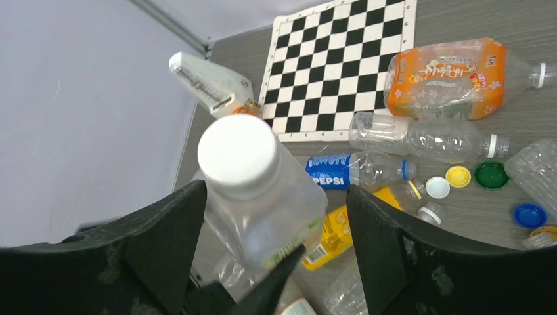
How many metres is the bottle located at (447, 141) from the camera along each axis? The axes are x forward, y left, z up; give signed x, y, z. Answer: (0.378, -0.224, 0.023)
